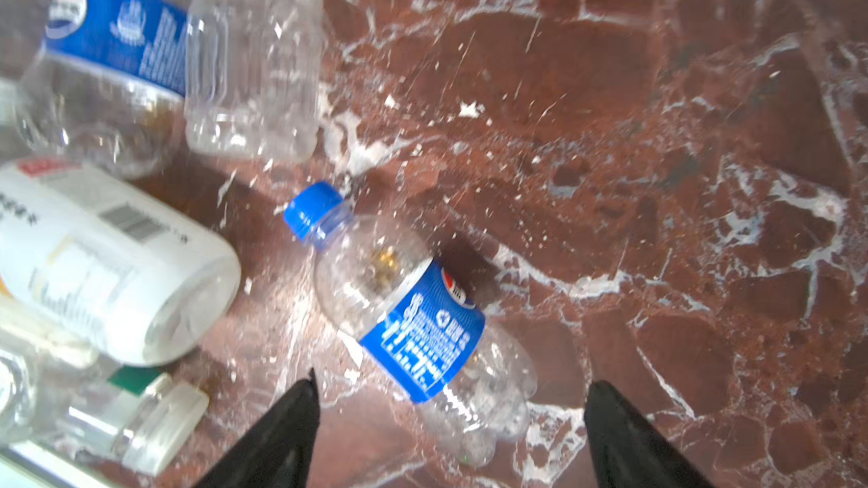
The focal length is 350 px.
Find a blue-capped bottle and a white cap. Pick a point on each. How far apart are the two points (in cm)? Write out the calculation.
Blue-capped bottle: pixel (390, 299), depth: about 16.4 cm
White cap: pixel (169, 424), depth: about 19.0 cm
Gap in the image plane: about 14.6 cm
Depth gap = 19.0 - 16.4 = 2.6 cm
Straight-line distance = sqrt(gap in the image plane^2 + depth gap^2) = sqrt(14.6^2 + 2.6^2) = 14.8 cm
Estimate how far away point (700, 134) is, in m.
0.22
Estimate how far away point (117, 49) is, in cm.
16.5
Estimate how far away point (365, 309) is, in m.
0.17
